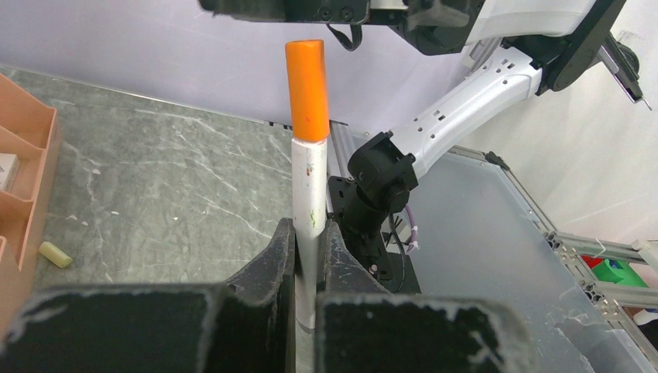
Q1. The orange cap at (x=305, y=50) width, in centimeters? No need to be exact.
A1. 1

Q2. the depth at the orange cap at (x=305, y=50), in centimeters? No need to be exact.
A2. 10

